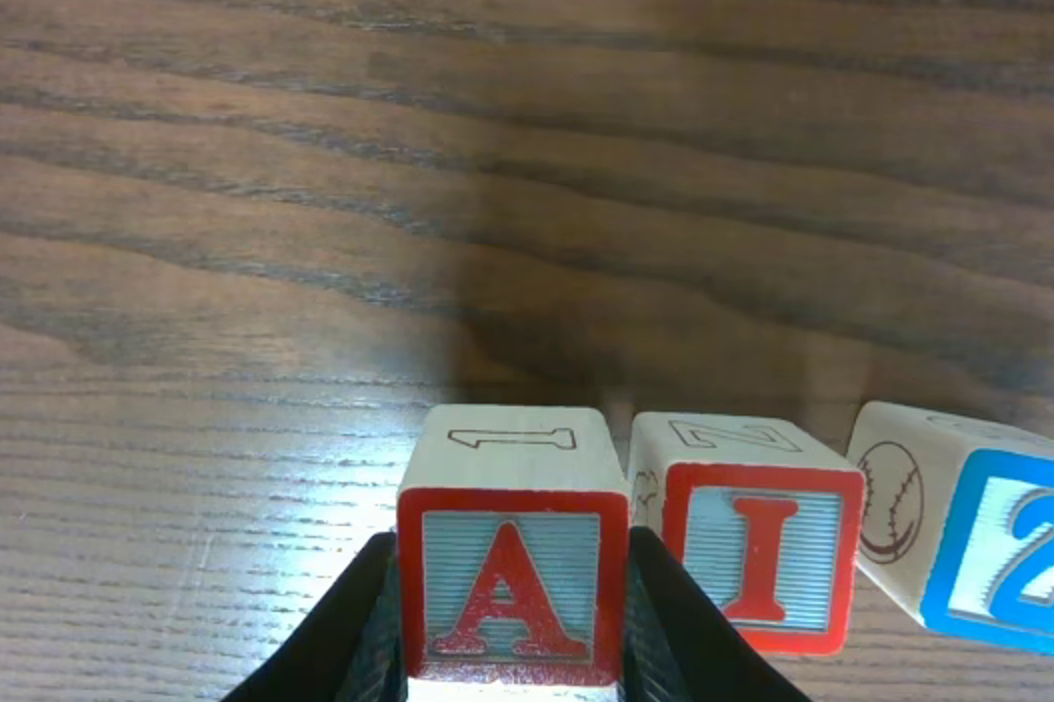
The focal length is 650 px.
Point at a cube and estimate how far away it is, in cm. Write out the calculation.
Position in the image: (515, 487)
Opposite edges: (399, 541), (627, 548)
Size in the image = sqrt((627 - 399)^2 + (548 - 541)^2) = 228 px
Actual size ≈ 2.9 cm
Depth = focal length * actual size / size in the image = 650 * 2.9 / 228 = 8.3 cm
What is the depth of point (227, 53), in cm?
12.1
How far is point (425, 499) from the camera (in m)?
0.080
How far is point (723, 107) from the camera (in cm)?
11.8
